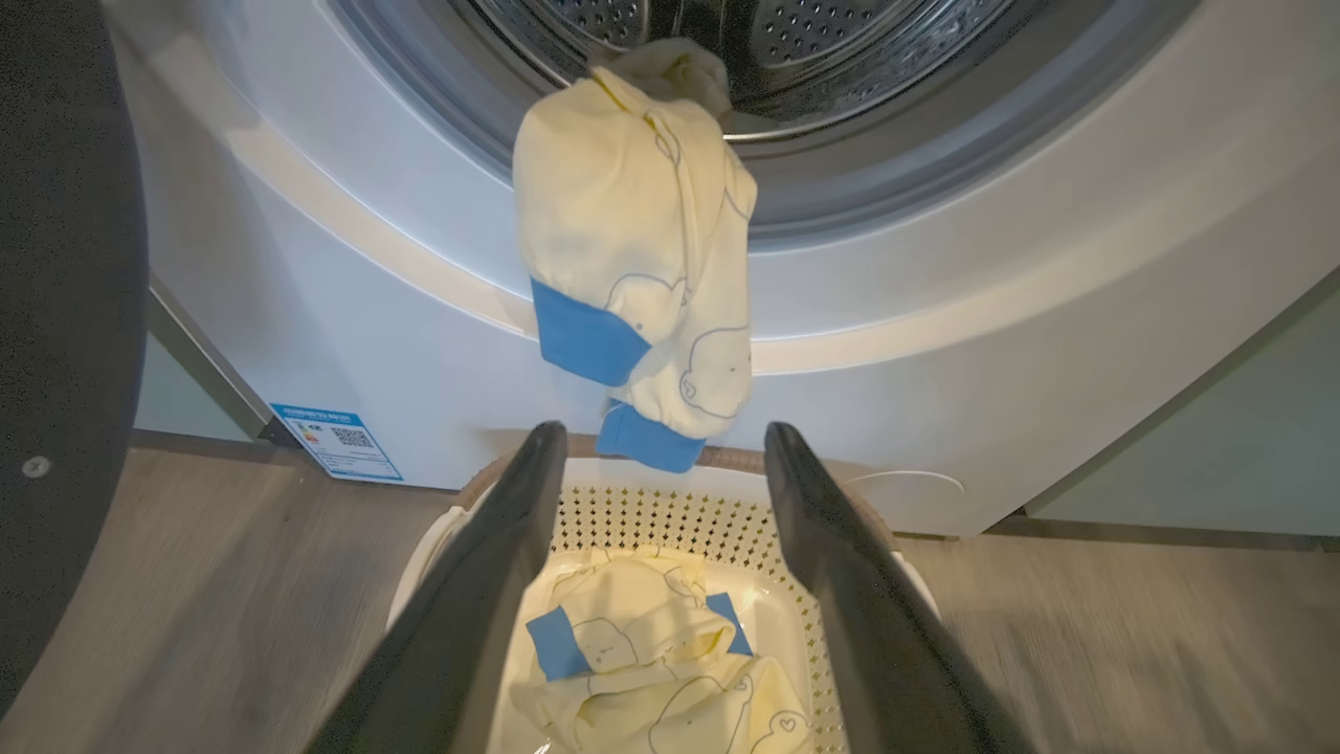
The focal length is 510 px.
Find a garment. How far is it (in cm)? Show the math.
Pixel: (630, 176)
Endpoints: (532, 284), (745, 241)
Size in the image = √((745 - 532)² + (284 - 241)²) = 217 px
True size ≈ 10.6 cm
Depth = focal length · true size / size in the image = 510 · 10.6 / 217 = 24.9 cm
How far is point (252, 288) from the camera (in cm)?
28.2
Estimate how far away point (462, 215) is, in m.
0.257
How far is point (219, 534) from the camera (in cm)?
45.6
